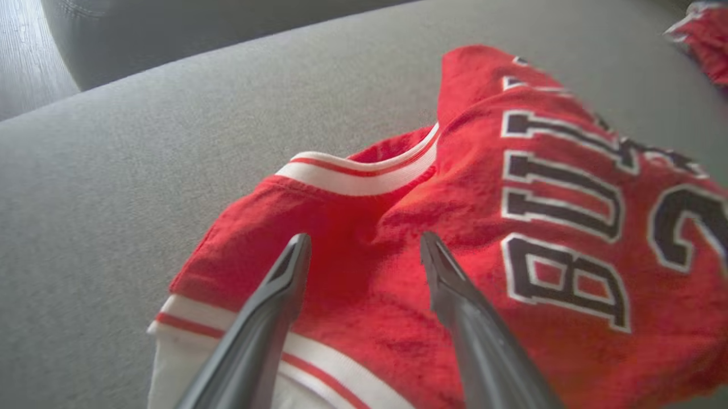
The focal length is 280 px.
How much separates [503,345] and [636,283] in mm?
106

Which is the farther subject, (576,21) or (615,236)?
(576,21)

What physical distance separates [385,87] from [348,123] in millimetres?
44

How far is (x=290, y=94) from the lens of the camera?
0.19 meters

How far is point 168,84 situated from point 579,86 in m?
0.32

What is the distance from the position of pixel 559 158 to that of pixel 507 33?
18.5 cm

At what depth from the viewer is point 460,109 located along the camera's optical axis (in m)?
0.15

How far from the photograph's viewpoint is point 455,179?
0.13 metres

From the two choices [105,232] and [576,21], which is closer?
[105,232]

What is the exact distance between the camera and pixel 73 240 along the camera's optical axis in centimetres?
14.4

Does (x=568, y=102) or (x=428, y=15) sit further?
(x=428, y=15)

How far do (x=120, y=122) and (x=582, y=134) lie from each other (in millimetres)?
266

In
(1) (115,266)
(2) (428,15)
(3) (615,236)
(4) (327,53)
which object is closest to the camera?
(3) (615,236)

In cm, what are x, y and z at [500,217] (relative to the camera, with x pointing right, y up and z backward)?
(6.0, -0.9, -12.0)

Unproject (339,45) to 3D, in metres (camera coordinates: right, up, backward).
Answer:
(-0.019, 0.123, -0.225)

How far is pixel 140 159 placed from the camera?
16.5 cm

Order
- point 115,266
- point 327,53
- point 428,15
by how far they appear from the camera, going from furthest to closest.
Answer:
point 428,15 > point 327,53 > point 115,266

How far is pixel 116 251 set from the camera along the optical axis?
0.14 metres

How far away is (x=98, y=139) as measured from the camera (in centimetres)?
17.2

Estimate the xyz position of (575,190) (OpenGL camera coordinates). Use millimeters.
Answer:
(93, 3, -119)

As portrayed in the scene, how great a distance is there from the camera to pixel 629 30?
275 mm

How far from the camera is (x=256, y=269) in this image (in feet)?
0.42
